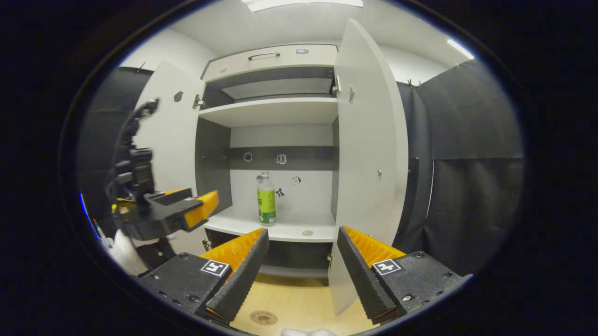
[request] Looking at this photo, what's the depth of the surface at (390, 225)?
[reply] Approximately 5.3 in
[request] Point to a bottle.
[reply] (266, 200)
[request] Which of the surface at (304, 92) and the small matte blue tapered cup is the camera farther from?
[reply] There isn't a small matte blue tapered cup in this view.
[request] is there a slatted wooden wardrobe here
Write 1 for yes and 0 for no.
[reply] 0
[request] Can you tell if the surface at (188, 129) is more than 10 in away from the camera? Write 1 for yes and 0 for no.
[reply] 1
